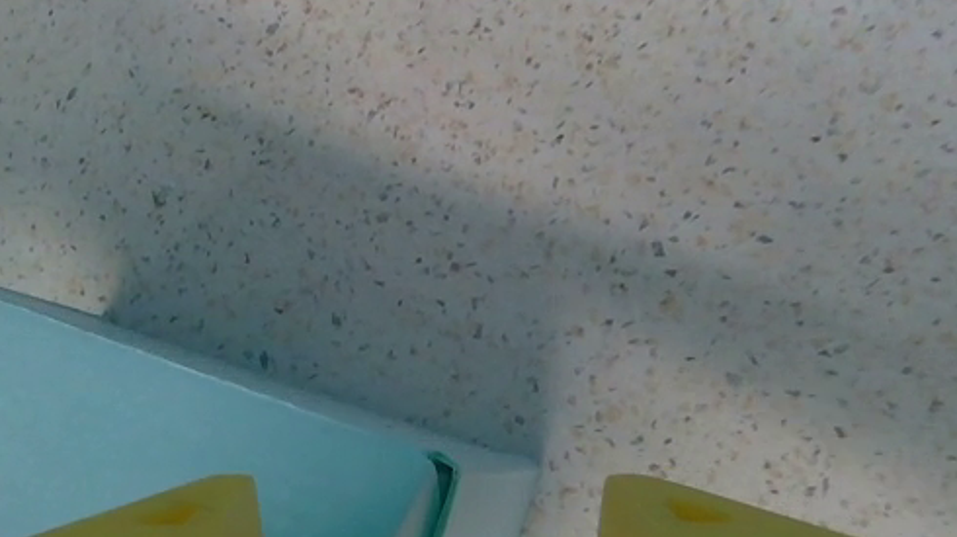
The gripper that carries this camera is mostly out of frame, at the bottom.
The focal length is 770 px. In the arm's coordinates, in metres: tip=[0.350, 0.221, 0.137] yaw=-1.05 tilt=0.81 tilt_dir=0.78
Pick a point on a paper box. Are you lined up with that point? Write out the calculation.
Paper box: pixel (8, 416)
Going straight down, the gripper lands at: (495, 501)
Error right in the image ~ -0.079 m
Error up in the image ~ 0.014 m
Image right, in the arm's axes = (cos(yaw), sin(yaw)) = (cos(-1.05), sin(-1.05)) = (0.498, -0.867)
Image up, in the arm's axes = (-sin(yaw), cos(yaw)) = (0.867, 0.498)
Move = error right * image right + error up * image up = -0.079 * (0.498, -0.867) + 0.014 * (0.867, 0.498) = (-0.027, 0.075) m
Goal = tip + move = (0.350, 0.221) + (-0.027, 0.075) = (0.323, 0.296) m
Length of the move = sqrt((-0.027)**2 + 0.075**2) = 0.080 m
Lined up (within 0.02 m)? 0.080 >= 0.02, so no
